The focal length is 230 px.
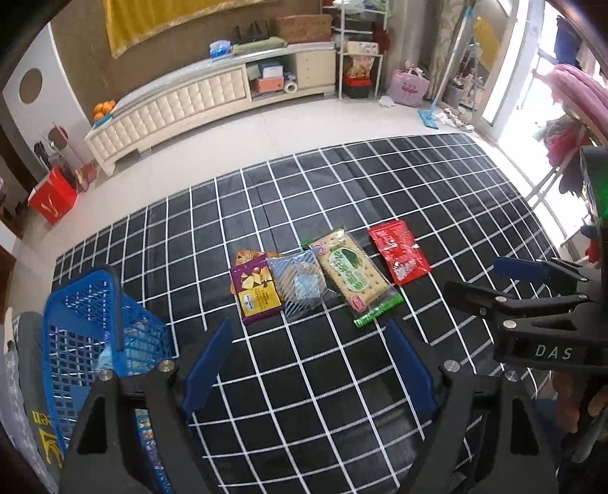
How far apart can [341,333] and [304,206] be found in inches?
7.66

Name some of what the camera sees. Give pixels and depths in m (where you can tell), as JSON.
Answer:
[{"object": "blue plastic mesh basket", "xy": [83, 322]}, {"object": "red foil pouch", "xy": [398, 252], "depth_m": 0.305}, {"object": "purple chip bag", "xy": [255, 289], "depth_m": 0.279}, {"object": "green-and-beige cracker pack", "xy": [351, 276], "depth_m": 0.283}, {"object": "clear striped cookie pack", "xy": [300, 285]}, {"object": "white grid", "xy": [341, 399], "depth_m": 0.225}]

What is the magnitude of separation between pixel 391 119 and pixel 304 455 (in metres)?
1.57

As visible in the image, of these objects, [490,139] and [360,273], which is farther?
[490,139]

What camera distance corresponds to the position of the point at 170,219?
1.159ft

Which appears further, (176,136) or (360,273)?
(176,136)

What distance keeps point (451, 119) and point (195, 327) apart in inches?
73.91

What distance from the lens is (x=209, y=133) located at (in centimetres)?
119.2

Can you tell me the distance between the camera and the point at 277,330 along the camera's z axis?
0.27 m

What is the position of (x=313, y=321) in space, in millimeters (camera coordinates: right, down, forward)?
(6, 80, 272)

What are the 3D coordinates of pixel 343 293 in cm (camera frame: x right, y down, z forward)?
(4.2, 4.7, 27.4)

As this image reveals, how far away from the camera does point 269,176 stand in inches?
15.26

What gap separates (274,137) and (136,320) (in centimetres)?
115.4

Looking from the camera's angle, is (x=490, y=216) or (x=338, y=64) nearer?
(x=490, y=216)

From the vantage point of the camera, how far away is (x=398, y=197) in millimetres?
359

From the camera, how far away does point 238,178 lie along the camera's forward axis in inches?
15.34

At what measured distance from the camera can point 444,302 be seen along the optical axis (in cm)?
27.4

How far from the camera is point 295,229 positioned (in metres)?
0.33
